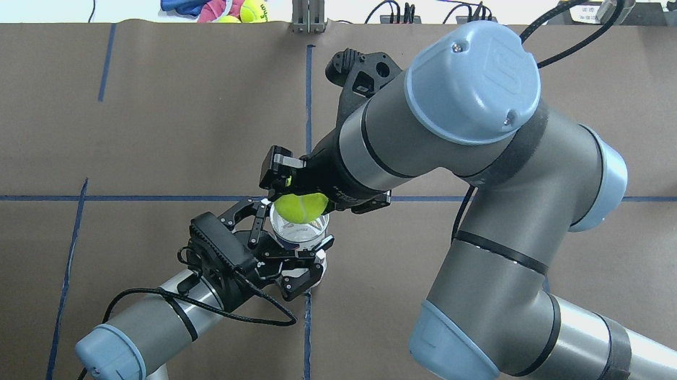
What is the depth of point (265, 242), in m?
0.642
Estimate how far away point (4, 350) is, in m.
0.795
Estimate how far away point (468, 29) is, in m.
0.310
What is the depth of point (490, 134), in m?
0.323
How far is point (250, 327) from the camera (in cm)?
81.6
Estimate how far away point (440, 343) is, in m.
0.382
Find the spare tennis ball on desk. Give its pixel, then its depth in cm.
(251, 11), 111.4 cm
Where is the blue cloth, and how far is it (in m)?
(194, 8), 1.167 m
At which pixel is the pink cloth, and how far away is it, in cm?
(212, 11), 116.3 cm
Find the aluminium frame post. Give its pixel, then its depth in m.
(308, 16), 0.992 m
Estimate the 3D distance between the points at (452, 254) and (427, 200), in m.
0.517
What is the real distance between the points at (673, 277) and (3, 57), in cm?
130.3
